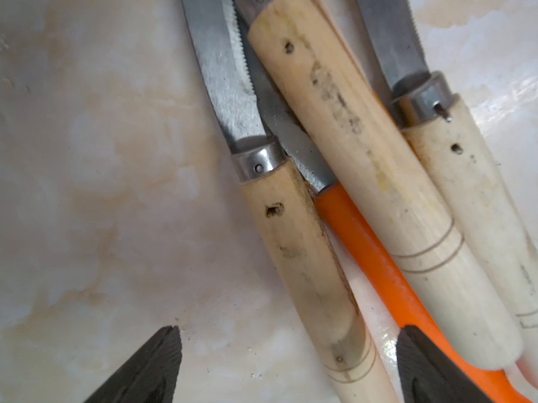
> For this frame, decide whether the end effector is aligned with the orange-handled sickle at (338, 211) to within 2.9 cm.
No.
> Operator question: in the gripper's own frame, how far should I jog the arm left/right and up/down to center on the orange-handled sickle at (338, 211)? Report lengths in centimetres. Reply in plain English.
Shift 1.9 cm right and 3.6 cm up.
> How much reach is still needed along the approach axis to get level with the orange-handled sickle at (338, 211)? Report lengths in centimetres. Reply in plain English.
Looks like 2.3 cm.
